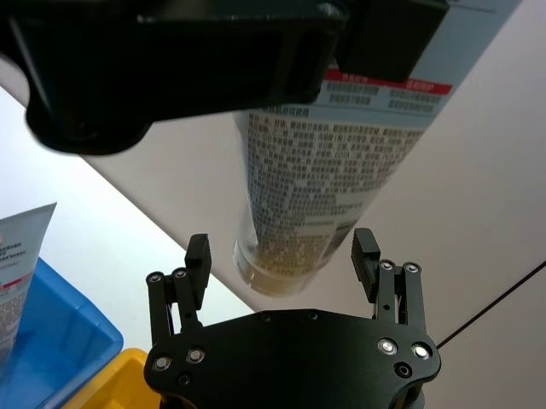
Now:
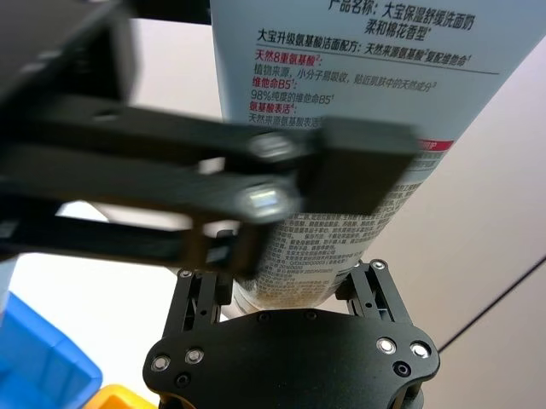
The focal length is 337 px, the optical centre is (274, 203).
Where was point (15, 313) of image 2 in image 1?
[42, 277]
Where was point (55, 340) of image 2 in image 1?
[79, 303]
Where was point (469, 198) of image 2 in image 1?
[486, 186]
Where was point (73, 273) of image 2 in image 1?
[92, 245]
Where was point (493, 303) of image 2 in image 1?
[504, 292]
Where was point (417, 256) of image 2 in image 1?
[431, 243]
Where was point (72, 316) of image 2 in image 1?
[91, 286]
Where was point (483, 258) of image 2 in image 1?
[497, 247]
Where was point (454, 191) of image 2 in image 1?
[471, 179]
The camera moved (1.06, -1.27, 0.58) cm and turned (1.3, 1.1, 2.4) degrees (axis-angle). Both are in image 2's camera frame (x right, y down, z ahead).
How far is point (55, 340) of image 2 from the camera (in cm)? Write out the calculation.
Match in image 1: (79, 303)
Lens distortion: small
Corrected for the turn = (79, 303) rotated by (-1.3, -1.1, -2.4) degrees = (73, 321)
Shift in y = 321 - 340 = -19 px
Pixels from centre = 321 - 203 = 118 px
Depth = (focal length * move down - pixels from centre * move ahead) / shift = (337 * (-1.27) - 118 * 0.58) / (-19) = (-427.99 - 68.44) / (-19) = -496.43 / (-19) = 26.1 cm
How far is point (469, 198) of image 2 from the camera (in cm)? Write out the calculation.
Match in image 1: (486, 186)
Lens distortion: small
Corrected for the turn = (486, 186) rotated by (-1.3, -1.1, -2.4) degrees = (476, 185)
Shift in y = 185 - 198 = -13 px
Pixels from centre = 185 - 203 = -18 px
Depth = (focal length * move down - pixels from centre * move ahead) / shift = (337 * (-1.27) - (-18) * 0.58) / (-13) = (-427.99 - (-10.44)) / (-13) = -417.55 / (-13) = 32.1 cm
